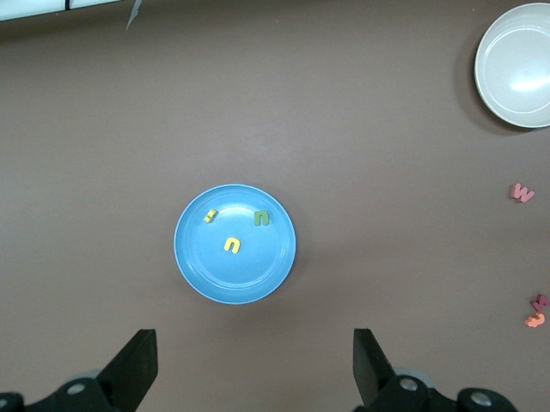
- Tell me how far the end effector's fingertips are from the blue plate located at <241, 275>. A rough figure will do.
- 40 cm
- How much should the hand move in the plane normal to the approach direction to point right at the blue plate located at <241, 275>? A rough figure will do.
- left by 5 cm, down by 8 cm
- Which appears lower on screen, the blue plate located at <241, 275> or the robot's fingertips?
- the robot's fingertips
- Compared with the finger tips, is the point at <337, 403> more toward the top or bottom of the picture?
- bottom
